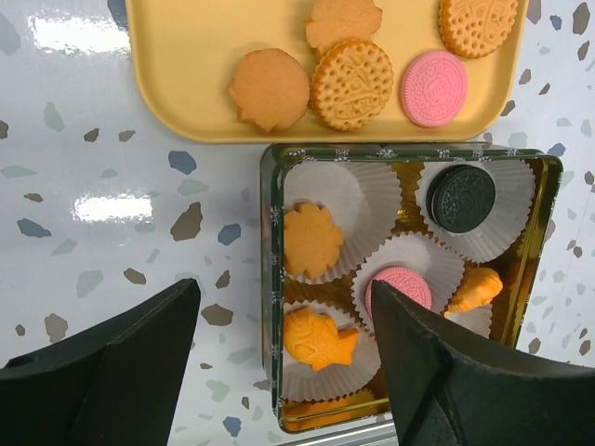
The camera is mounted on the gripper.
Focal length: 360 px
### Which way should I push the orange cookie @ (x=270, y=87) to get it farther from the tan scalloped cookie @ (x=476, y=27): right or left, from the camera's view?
Left

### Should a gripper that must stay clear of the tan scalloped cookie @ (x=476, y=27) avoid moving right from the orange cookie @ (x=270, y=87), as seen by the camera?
Yes

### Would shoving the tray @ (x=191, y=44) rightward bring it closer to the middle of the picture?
Yes

